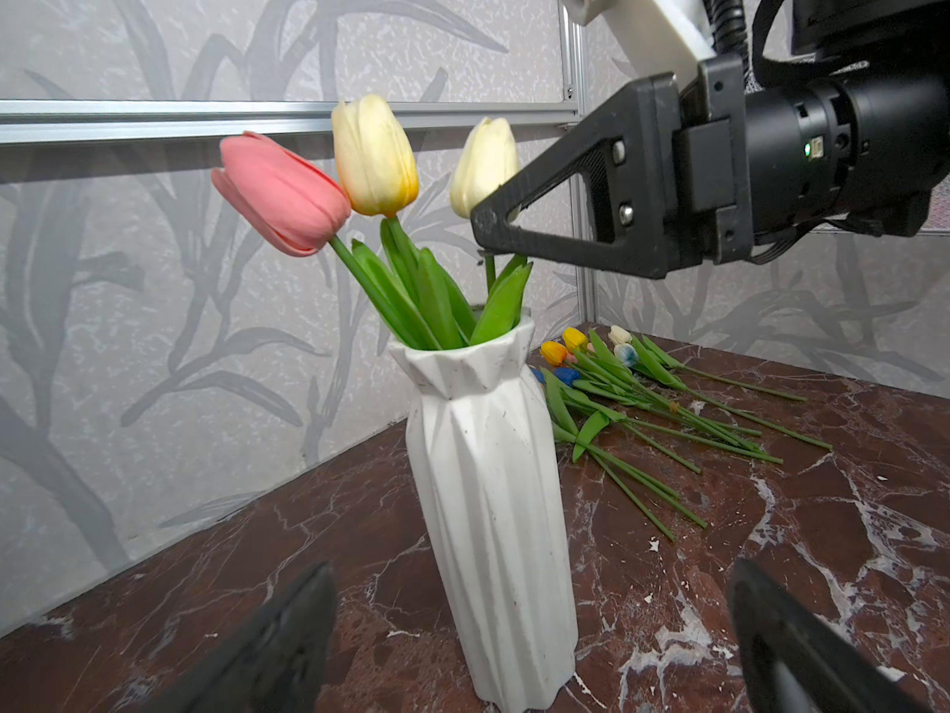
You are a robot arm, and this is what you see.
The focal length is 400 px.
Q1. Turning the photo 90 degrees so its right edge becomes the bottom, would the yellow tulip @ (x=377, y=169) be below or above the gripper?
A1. Above.

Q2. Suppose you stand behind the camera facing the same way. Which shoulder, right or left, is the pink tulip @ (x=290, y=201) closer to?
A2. Left.

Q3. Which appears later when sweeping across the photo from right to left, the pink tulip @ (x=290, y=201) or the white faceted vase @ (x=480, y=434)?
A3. The pink tulip.

